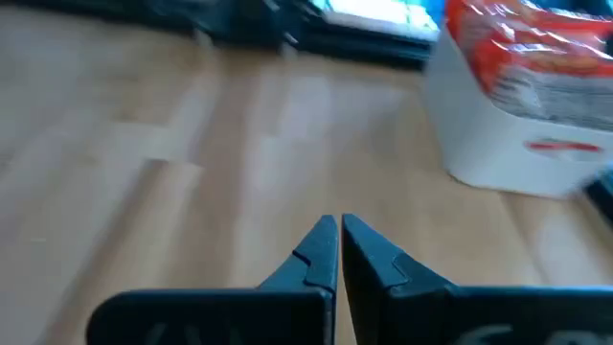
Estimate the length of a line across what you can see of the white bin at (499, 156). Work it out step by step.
True size ≈ 17.9 cm
Edge pixels: (425, 87), (581, 185)
Size in the image = √((581 - 425)² + (185 - 87)²) = 184 px
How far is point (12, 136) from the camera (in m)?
0.24
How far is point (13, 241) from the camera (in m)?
0.19
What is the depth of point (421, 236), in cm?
23.9
